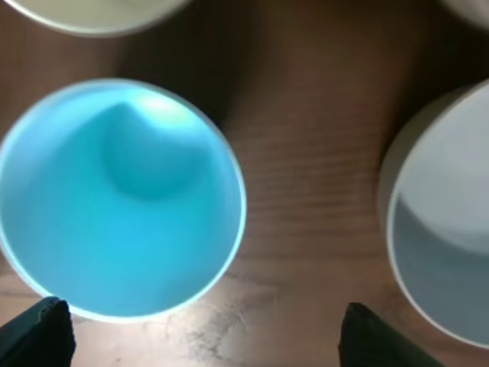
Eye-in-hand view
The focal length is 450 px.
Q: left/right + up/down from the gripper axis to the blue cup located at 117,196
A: Left by 3.9 cm, down by 2.4 cm
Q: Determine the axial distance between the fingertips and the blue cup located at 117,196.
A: 11.3 cm
